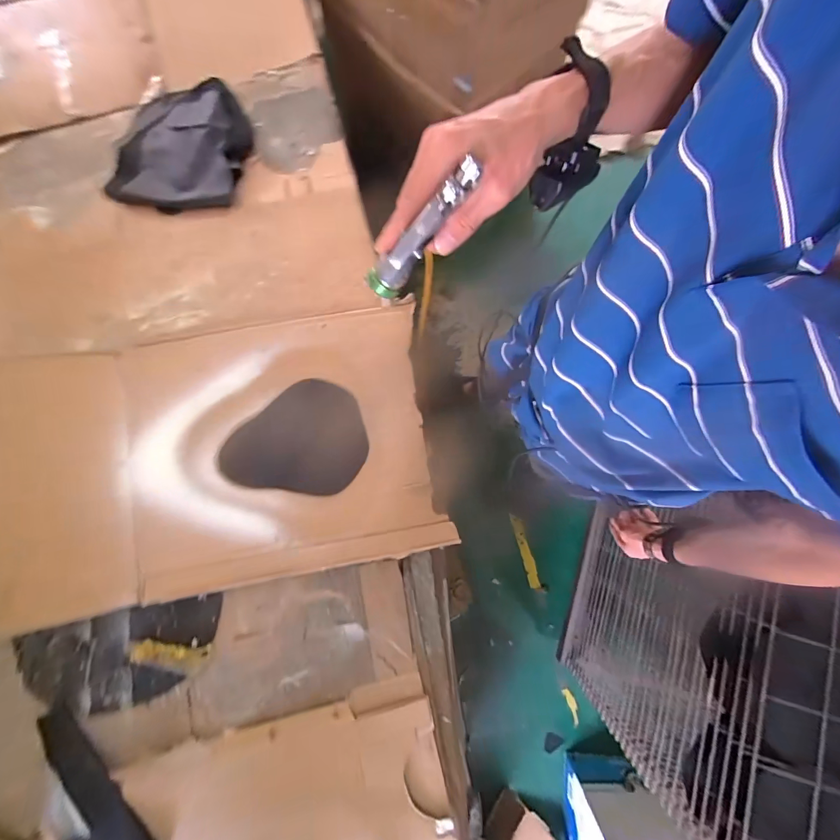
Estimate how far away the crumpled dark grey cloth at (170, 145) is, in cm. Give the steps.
Endpoints: (118, 146), (254, 145)
Physical size ≈ 27.5 cm
Size in pixels = √((254 − 118)² + (146 − 145)²) = 136 px
Focal length ≈ 380 px
Distance from the camera = focal length × physical size / size in pixels = 380 × 27.5 / 136 = 76.8 cm
